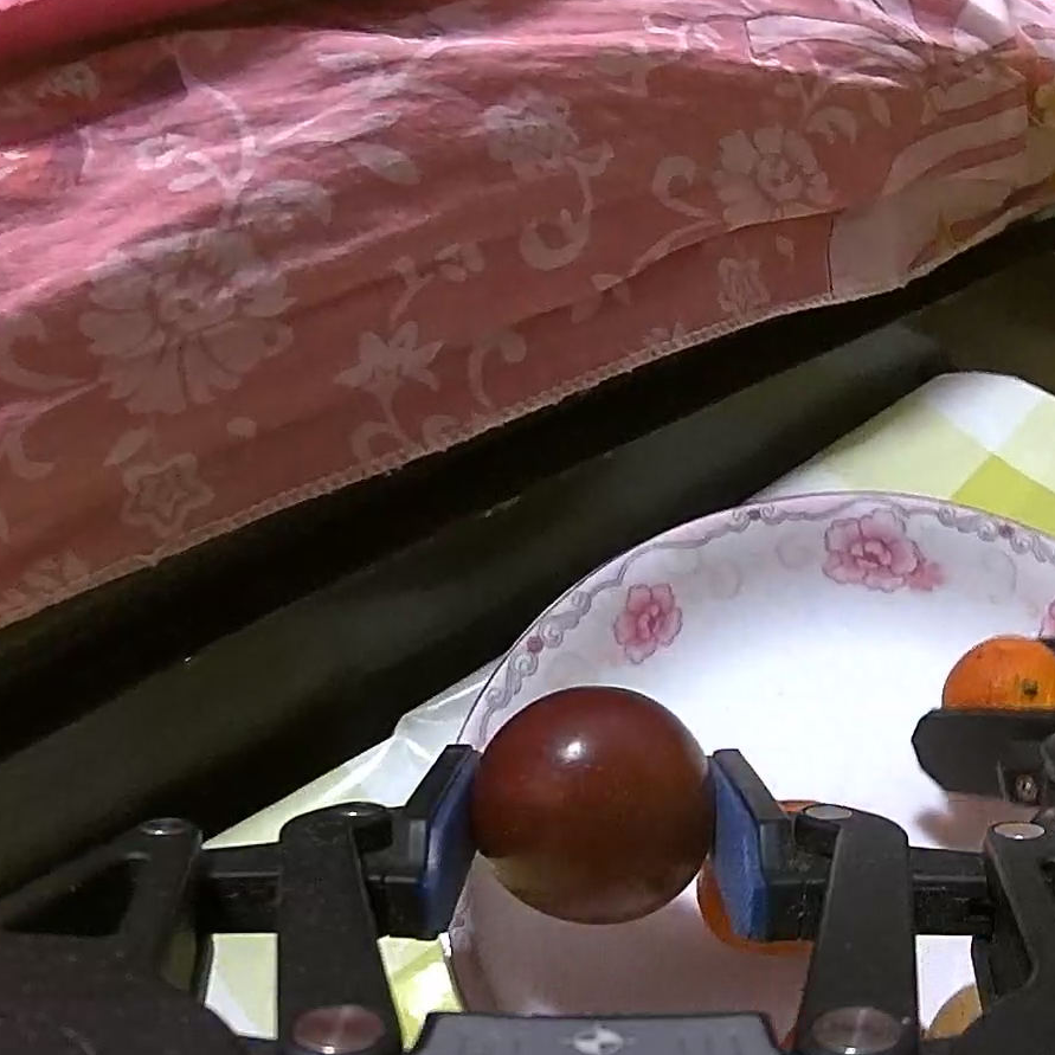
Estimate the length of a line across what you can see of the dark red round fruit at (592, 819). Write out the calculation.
True span ≈ 3.7 cm
Edge pixels: (592, 687), (592, 922)
Span in the image = 922 − 687 = 235 px
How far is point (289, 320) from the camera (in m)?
0.18
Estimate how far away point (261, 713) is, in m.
0.20
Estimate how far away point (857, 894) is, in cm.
8.4
